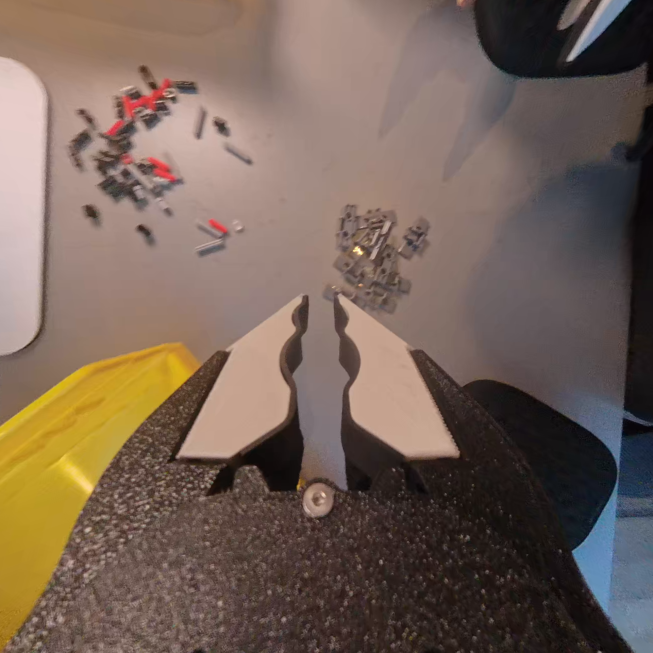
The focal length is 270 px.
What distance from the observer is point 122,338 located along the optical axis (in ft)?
0.75

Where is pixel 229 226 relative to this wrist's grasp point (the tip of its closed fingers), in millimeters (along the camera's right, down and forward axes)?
(-83, -71, 81)

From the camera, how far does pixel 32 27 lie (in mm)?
210

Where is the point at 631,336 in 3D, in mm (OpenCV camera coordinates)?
(307, 10, 276)

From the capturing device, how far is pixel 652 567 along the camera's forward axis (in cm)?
111.4

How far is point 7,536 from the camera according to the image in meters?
0.23

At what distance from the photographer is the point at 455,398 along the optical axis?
0.08m

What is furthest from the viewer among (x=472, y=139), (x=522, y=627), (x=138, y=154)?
(x=472, y=139)

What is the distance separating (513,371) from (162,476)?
0.30 metres

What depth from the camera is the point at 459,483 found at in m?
0.06

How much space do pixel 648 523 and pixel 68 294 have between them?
1939mm

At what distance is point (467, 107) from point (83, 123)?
0.33 meters

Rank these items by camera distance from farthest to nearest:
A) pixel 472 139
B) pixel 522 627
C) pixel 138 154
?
pixel 472 139
pixel 138 154
pixel 522 627

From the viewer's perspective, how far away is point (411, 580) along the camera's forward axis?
0.04 meters

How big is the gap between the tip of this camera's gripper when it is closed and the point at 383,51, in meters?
0.25

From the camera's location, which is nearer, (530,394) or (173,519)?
(173,519)

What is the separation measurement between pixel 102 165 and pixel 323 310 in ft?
0.69

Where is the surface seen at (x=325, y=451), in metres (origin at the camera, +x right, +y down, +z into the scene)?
(-0.001, 0.115, 0.253)

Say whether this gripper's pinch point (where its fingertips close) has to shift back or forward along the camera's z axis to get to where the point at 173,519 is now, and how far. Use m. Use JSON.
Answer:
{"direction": "back", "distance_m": 0.103}

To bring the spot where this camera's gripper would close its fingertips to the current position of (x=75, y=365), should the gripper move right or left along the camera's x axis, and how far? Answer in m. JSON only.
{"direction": "left", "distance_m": 0.208}

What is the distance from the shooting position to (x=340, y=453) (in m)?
0.25

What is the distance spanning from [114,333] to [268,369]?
212 millimetres

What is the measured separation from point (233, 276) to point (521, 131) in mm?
298

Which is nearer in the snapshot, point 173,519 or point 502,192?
point 173,519

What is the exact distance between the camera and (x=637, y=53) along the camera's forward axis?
0.820 ft

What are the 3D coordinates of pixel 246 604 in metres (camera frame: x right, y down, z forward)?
(-0.012, 0.041, 0.040)

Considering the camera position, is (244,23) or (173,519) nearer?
(173,519)
